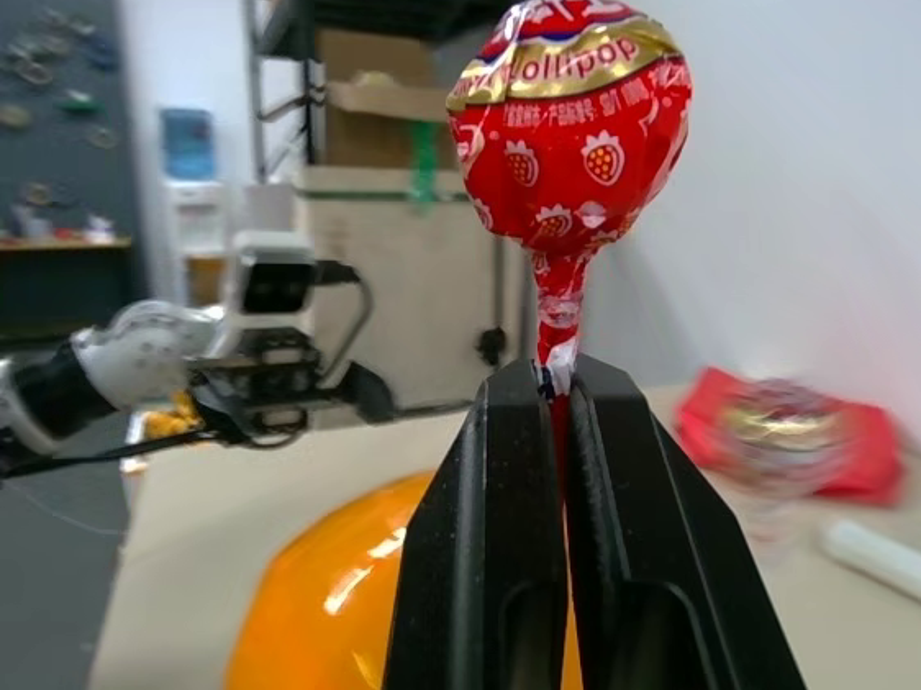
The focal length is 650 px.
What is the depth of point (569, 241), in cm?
8.8
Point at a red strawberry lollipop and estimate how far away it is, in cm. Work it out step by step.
Location: (569, 118)
Opposite edges: (453, 137), (632, 222)
Size in pixels = sqrt((632 - 453)^2 + (222 - 137)^2) = 198 px
Actual size ≈ 2.8 cm
Distance = focal length * actual size / size in pixels = 650 * 2.8 / 198 = 9.2 cm
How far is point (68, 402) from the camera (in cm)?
37.0
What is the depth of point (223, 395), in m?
0.371
